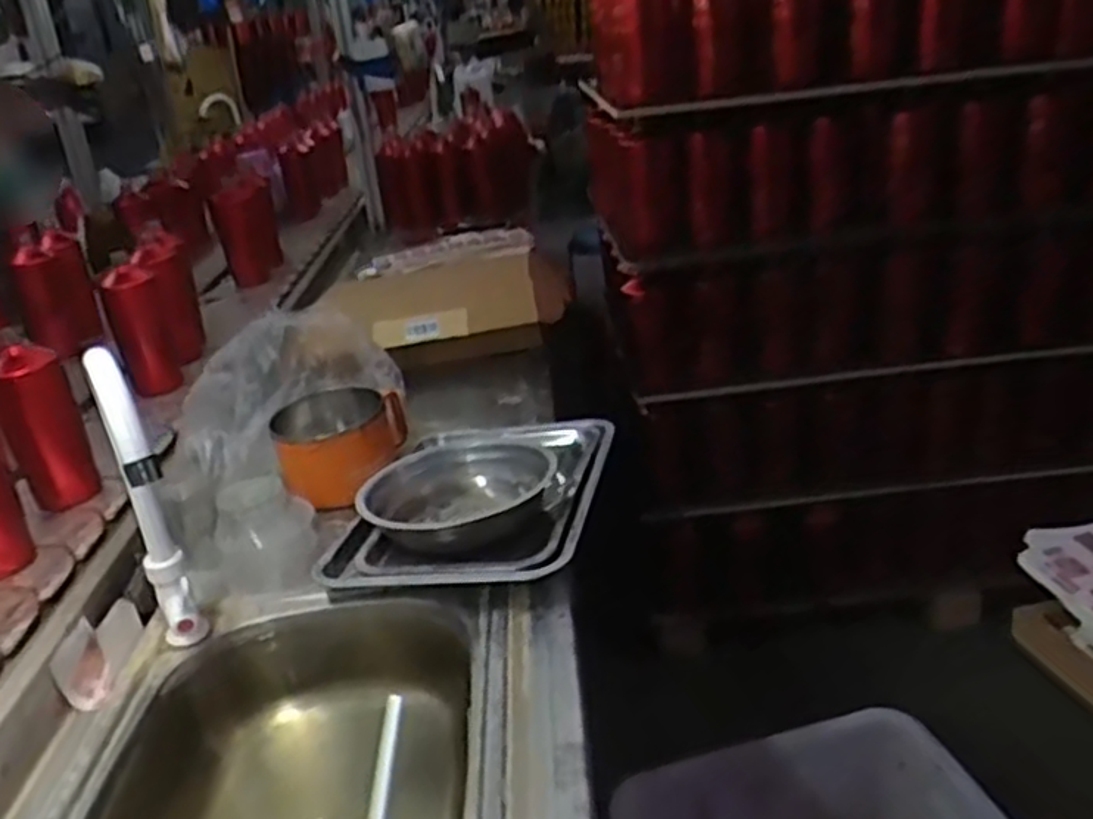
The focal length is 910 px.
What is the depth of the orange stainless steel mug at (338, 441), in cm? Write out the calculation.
Endpoints: (270, 436), (407, 436)
True span ≈ 16.1 cm
Span in pixels = 407 - 270 = 137 px
Depth = focal length · true span / span in pixels = 910 · 16.1 / 137 = 106.9 cm
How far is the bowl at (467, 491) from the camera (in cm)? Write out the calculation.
Endpoints: (355, 501), (551, 483)
True span ≈ 20.4 cm
Span in pixels = √((551 - 355)² + (501 - 483)²) = 197 px
Depth = focal length · true span / span in pixels = 910 · 20.4 / 197 = 94.2 cm
